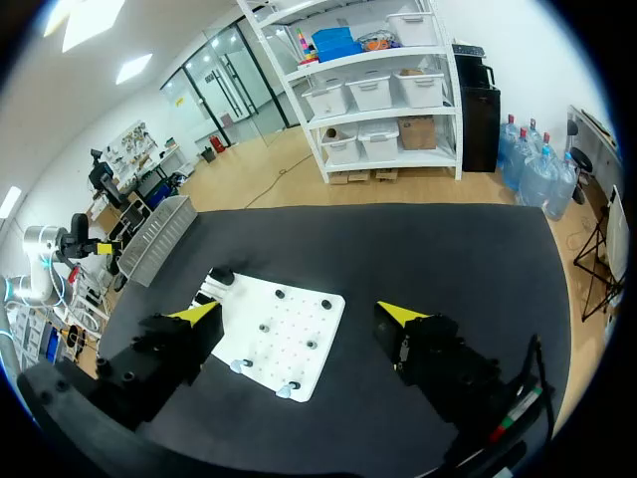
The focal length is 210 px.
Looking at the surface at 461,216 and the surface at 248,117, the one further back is the surface at 248,117.
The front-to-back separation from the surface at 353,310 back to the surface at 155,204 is 286.4 centimetres.
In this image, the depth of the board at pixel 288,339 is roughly 26.6 centimetres.
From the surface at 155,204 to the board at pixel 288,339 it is 400.3 centimetres.
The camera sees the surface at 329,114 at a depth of 136.0 centimetres.
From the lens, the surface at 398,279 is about 27.0 centimetres away.
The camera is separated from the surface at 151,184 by 321.0 centimetres.
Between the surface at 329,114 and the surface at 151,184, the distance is 365.5 centimetres.
